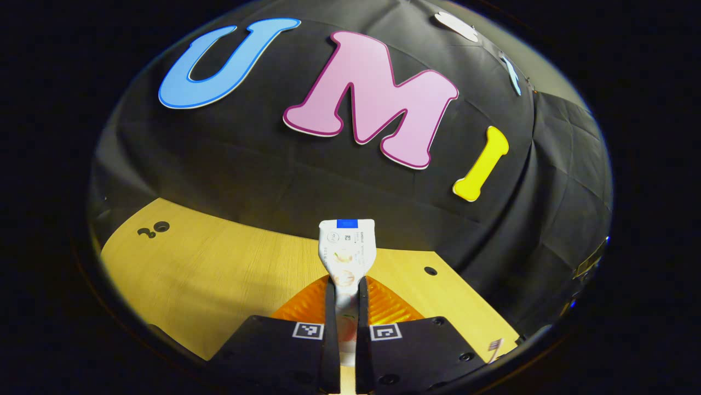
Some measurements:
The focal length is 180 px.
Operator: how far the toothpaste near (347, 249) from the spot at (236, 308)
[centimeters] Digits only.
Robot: 26.1
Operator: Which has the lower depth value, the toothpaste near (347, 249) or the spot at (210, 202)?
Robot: toothpaste near (347, 249)
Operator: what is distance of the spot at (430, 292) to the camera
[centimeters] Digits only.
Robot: 40.3
